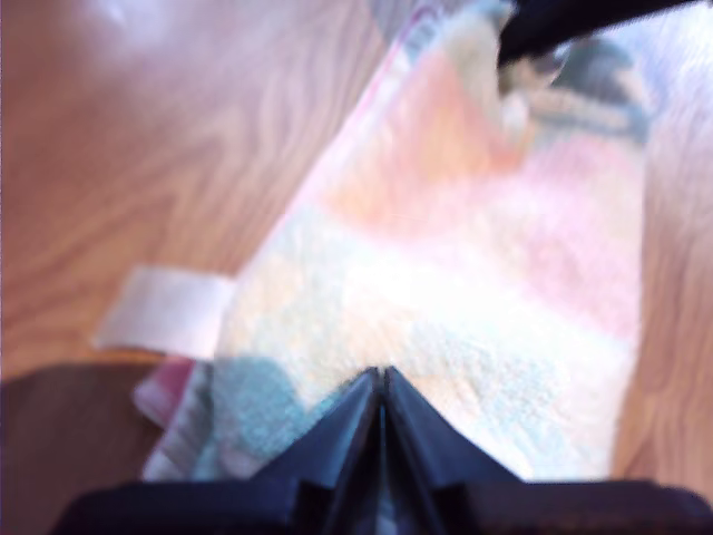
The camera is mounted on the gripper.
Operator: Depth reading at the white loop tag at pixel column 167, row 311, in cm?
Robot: The camera sees the white loop tag at pixel column 167, row 311 at a depth of 16.1 cm.
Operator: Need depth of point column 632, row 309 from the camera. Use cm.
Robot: Point column 632, row 309 has a depth from the camera of 18.6 cm.
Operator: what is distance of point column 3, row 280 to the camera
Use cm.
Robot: Relative to the camera, point column 3, row 280 sits at a depth of 16.0 cm.
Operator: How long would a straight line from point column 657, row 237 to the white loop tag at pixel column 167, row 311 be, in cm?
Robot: The Euclidean distance from point column 657, row 237 to the white loop tag at pixel column 167, row 311 measures 19.3 cm.
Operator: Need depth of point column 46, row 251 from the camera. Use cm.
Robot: The estimated depth of point column 46, row 251 from the camera is 16.7 cm.
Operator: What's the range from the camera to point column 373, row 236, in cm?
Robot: Point column 373, row 236 lies at roughly 17.9 cm from the camera.
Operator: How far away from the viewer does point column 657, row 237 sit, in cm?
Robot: From the look of it, point column 657, row 237 is 21.0 cm from the camera.
